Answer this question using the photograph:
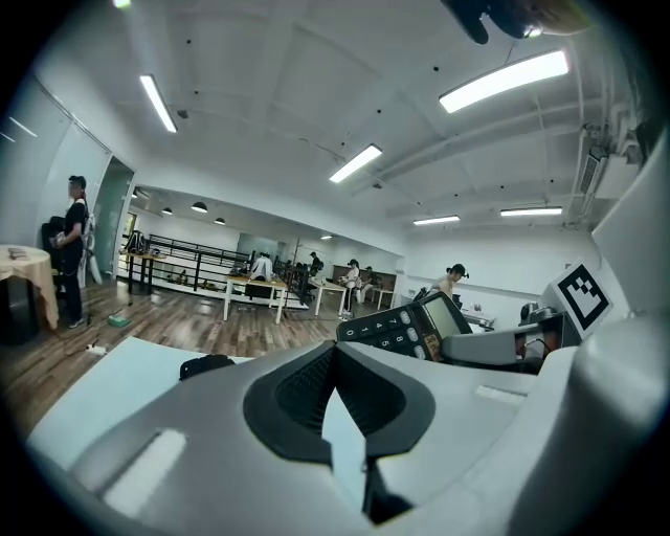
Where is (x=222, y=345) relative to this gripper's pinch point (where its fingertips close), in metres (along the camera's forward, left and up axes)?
(1.442, 1.364, -0.917)

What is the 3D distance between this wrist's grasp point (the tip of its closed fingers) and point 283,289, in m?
2.622

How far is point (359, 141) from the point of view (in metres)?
2.453

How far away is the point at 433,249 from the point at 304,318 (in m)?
4.434

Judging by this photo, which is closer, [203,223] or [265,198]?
[265,198]

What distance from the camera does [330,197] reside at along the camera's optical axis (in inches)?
157.43

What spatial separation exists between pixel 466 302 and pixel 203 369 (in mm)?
5354

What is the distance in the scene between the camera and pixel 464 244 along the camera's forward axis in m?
3.868

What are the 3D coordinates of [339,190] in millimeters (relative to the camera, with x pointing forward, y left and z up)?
(4110, -135, 2098)

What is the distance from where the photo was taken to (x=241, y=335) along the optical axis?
1.919 m

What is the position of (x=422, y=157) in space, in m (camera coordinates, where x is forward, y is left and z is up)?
(2.330, -1.595, 1.978)

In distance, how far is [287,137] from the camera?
2573mm

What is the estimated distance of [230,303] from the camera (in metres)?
2.971

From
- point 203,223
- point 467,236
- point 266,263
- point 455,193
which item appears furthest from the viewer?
point 203,223

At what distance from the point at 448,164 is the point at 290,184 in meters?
3.401

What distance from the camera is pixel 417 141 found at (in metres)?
2.080

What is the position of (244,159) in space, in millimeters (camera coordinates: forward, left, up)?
(2891, 2042, 2408)

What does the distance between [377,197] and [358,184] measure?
2.396 feet

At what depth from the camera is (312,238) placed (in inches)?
242.27

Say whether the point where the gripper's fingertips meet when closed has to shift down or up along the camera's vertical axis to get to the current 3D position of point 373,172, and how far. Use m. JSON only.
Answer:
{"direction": "up", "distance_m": 2.168}

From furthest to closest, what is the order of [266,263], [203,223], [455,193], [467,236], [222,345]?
[203,223] → [467,236] → [455,193] → [266,263] → [222,345]

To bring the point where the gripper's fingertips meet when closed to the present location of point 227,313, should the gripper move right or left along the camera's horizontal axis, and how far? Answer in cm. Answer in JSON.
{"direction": "left", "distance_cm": 191.0}

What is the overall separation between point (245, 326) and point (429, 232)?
5.672m

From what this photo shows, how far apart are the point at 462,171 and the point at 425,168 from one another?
2.357ft

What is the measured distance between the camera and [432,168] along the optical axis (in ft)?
8.189

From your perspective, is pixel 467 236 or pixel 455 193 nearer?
pixel 455 193

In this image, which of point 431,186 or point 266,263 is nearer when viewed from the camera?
point 266,263
